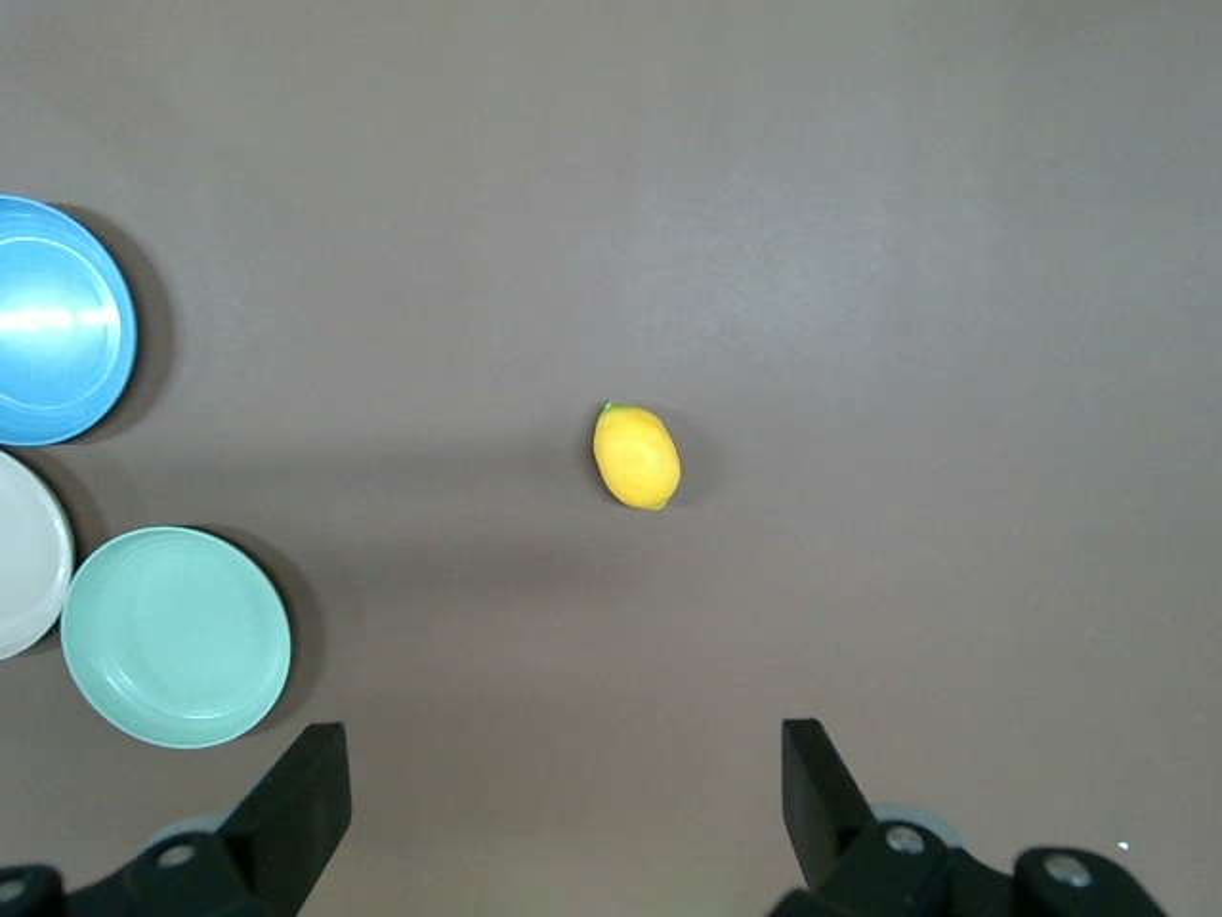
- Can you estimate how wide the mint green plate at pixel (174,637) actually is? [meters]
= 0.201
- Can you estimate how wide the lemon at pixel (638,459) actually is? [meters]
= 0.068
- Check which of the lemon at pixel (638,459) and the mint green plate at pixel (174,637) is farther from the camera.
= mint green plate
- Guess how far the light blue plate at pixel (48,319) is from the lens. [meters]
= 0.602
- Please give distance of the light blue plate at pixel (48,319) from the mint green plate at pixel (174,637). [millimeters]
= 285
